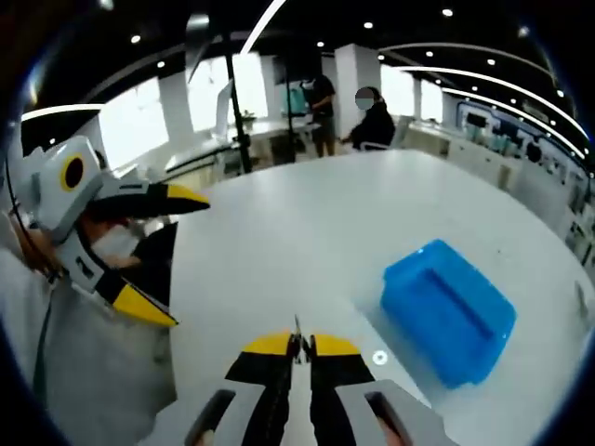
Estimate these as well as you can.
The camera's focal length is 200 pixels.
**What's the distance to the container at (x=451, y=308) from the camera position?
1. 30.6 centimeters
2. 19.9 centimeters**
2

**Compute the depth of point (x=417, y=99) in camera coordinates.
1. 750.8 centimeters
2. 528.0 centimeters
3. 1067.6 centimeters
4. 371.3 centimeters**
4

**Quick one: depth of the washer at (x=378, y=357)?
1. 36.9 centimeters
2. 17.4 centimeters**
2

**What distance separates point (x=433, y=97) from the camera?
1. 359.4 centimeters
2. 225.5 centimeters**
1

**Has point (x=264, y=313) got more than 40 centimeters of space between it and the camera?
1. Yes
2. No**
2

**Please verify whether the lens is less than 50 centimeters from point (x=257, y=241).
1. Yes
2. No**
1

